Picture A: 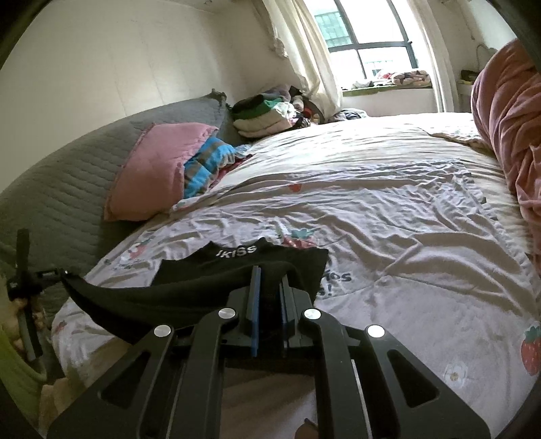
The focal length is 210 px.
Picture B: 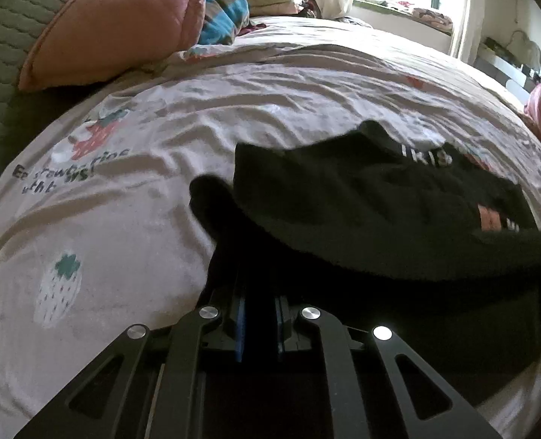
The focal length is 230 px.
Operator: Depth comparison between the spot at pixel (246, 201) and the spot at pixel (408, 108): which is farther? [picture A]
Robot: The spot at pixel (408, 108)
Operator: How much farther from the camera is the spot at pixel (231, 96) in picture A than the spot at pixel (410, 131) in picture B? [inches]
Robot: 74.2 inches
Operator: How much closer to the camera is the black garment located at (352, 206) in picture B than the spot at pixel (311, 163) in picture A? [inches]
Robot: 24.6 inches
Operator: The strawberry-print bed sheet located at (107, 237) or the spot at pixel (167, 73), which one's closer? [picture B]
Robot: The strawberry-print bed sheet located at (107, 237)
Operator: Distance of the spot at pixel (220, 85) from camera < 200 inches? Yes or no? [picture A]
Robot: Yes
